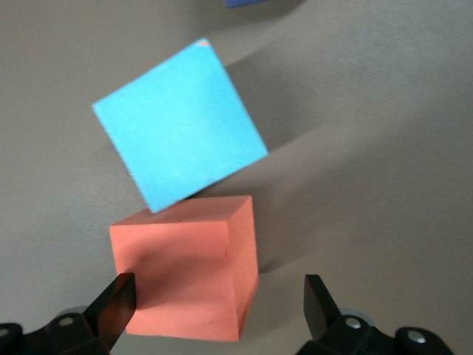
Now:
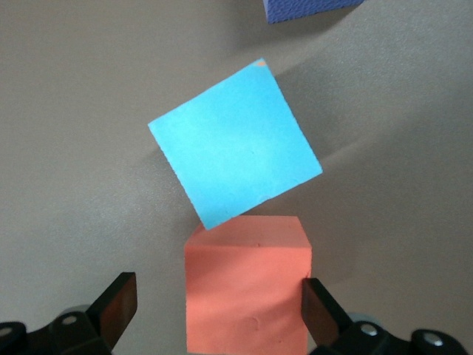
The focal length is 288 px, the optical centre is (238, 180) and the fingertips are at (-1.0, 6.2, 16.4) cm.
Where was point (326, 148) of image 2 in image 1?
[286, 134]
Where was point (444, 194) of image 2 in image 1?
[405, 182]
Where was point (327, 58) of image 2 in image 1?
[287, 43]
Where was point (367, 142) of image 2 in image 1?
[327, 128]
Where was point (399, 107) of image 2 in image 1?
[359, 93]
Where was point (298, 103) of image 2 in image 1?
[257, 89]
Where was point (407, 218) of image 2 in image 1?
[368, 205]
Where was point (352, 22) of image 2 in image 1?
[312, 6]
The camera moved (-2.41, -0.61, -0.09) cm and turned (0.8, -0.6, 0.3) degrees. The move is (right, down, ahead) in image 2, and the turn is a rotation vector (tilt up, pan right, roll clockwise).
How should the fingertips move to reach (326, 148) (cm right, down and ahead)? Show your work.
In image 1: (286, 134)
Lens distortion: small
Without the rotation = (286, 134) rotated by (-0.8, 0.6, -0.3) degrees = (289, 138)
Disparity in x = 289 − 326 = -37 px
Pixels from centre = 289 − 238 = 51 px
Depth = (focal length × move right − pixels from centre × move ahead) / disparity = (288 × (-2.41) − 51 × (-0.09)) / (-37) = (-694.08 − (-4.59)) / (-37) = -689.49 / (-37) = 18.6 cm
Right of the camera = (x − centre x) × depth / focal length = (326 − 238) × 18.6 / 288 = 5.7 cm
Down from the camera = (y − centre y) × depth / focal length = (148 − 180) × 18.6 / 288 = -2.1 cm
Offset = (right, down, depth) − fingertips = (5.7, -2.1, 18.6) − (-1.0, 6.2, 16.4) = (6.7, -8.3, 2.2) cm
Between the fingers? no
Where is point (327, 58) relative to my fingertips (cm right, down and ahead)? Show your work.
In image 1: (287, 43)
Lens distortion: small
Without the rotation = (287, 43) rotated by (-0.8, 0.6, -0.3) degrees = (289, 47)
Disparity in x = 289 − 327 = -38 px
Pixels from centre = 289 − 238 = 51 px
Depth = (focal length × move right − pixels from centre × move ahead) / disparity = (288 × (-2.41) − 51 × (-0.09)) / (-38) = (-694.08 − (-4.59)) / (-38) = -689.49 / (-38) = 18.1 cm
Right of the camera = (x − centre x) × depth / focal length = (327 − 238) × 18.1 / 288 = 5.6 cm
Down from the camera = (y − centre y) × depth / focal length = (58 − 180) × 18.1 / 288 = -7.7 cm
Offset = (right, down, depth) − fingertips = (5.6, -7.7, 18.1) − (-1.0, 6.2, 16.4) = (6.6, -13.9, 1.7) cm
Between the fingers? no
